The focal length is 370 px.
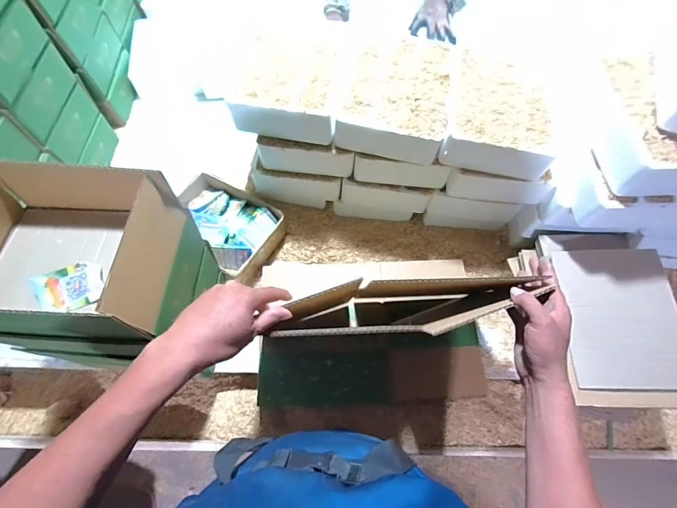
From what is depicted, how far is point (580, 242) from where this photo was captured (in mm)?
709

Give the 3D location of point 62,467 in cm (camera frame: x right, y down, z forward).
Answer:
(-23.4, 18.1, 30.9)

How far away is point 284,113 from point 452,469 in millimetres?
1302

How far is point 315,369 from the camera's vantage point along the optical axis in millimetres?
685

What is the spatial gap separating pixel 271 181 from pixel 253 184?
0.178 ft

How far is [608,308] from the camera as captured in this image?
0.64 meters

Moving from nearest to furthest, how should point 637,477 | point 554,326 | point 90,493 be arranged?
point 90,493 → point 554,326 → point 637,477

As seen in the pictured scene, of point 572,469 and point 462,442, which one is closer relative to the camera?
point 572,469

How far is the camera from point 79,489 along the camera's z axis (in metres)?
0.31

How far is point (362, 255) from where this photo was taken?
0.81 metres

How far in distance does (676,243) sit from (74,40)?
1289 millimetres

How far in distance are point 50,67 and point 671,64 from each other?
105.4 cm

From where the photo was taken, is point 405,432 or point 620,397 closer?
point 620,397

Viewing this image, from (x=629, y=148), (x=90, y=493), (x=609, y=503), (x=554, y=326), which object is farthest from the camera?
(x=609, y=503)

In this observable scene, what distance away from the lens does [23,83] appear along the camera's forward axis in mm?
647

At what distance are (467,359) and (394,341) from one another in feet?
0.50

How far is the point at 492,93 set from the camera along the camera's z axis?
2.045 ft

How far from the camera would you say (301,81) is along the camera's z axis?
622 millimetres

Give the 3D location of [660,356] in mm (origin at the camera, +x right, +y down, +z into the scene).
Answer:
(524, 167, 594)

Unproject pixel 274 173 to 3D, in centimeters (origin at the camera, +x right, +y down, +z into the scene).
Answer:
(-12.7, -16.2, 72.9)

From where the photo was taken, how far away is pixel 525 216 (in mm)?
765

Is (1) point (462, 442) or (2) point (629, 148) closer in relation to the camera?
(2) point (629, 148)

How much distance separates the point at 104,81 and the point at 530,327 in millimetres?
1034
